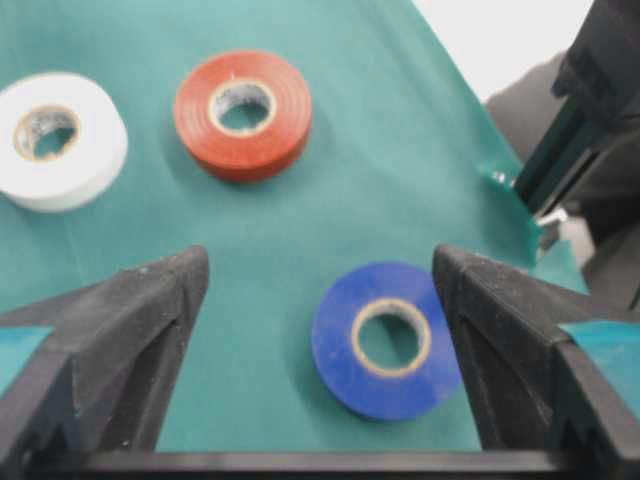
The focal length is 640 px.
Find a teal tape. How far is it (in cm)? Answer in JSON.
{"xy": [610, 342], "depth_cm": 9.5}
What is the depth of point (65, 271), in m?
0.334
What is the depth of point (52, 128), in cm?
35.9
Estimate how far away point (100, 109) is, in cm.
34.8
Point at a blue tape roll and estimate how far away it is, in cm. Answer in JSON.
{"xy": [396, 289], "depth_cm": 31.1}
